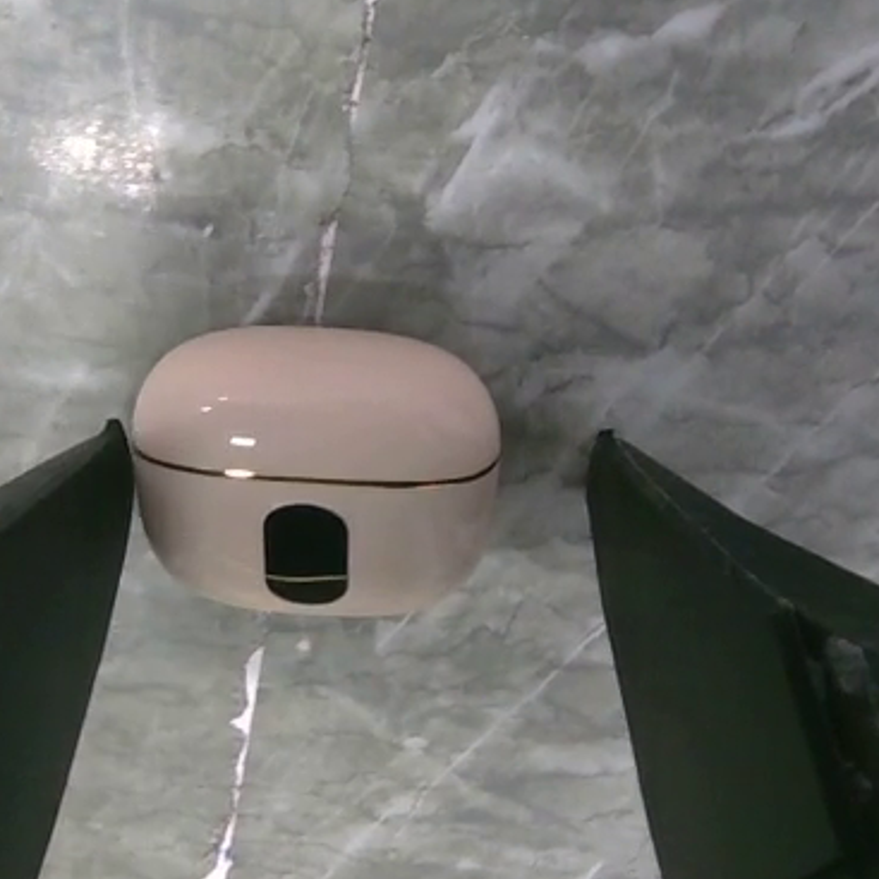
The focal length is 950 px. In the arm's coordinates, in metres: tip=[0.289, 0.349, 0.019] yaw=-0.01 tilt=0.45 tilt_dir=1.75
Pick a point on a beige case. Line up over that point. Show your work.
Beige case: at (314, 463)
Spot straight below the gripper: (354, 456)
Gap right in the image ≈ -0.003 m
Gap up in the image ≈ 0.011 m
Image right, in the arm's axes = (cos(yaw), sin(yaw)) = (cos(-0.01), sin(-0.01)) = (1.000, -0.010)
Image up, in the arm's axes = (-sin(yaw), cos(yaw)) = (0.010, 1.000)
Move = gap right · image right + gap up · image up = -0.003 · (1.000, -0.010) + 0.011 · (0.010, 1.000) = (-0.003, 0.011) m
New position = tip + move = (0.289, 0.349) + (-0.003, 0.011) = (0.286, 0.360) m
Distance to move = √((-0.003)² + 0.011²) = 0.011 m
Lined up before moving (within 0.02 m)? 0.011 < 0.02, so yes
